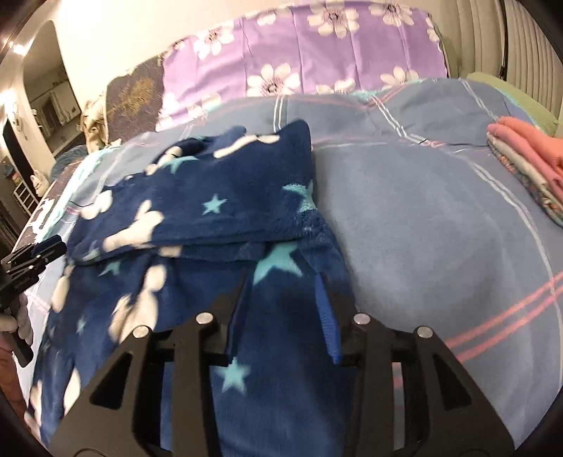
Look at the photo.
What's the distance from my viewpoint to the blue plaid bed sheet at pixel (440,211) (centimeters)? approx. 15.9cm
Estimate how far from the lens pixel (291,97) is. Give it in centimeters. approx. 56.4cm
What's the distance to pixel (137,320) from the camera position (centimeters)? approx. 14.0cm
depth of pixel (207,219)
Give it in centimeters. approx. 17.8cm
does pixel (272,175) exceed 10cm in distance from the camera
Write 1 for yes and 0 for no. 1
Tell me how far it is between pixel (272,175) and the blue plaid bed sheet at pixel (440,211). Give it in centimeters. approx. 16.0cm
